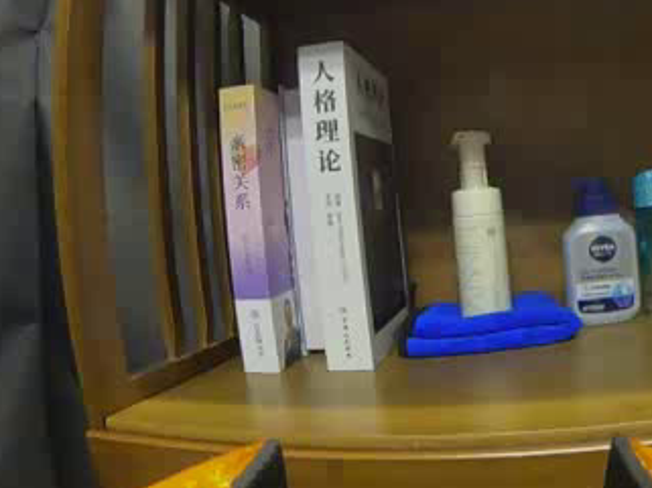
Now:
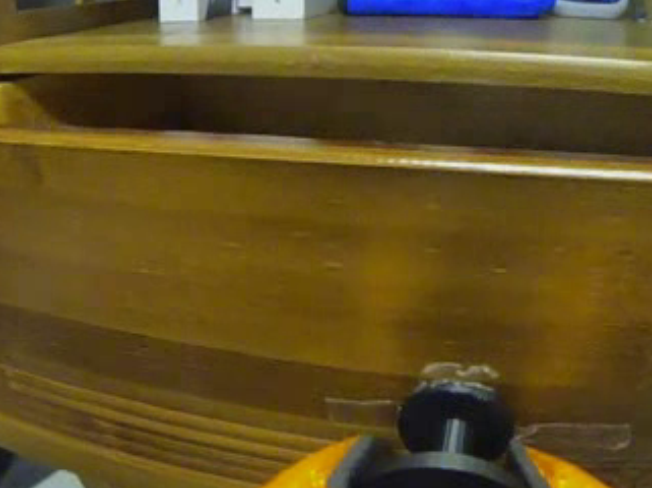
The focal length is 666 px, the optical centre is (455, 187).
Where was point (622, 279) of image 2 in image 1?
out of view
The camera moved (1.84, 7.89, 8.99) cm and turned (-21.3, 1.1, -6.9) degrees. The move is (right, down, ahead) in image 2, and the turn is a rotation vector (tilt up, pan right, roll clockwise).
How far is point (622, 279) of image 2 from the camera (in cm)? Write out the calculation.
Same point in image 1: out of view, so can't triangulate
Depth by eye ≈ 14.1 cm
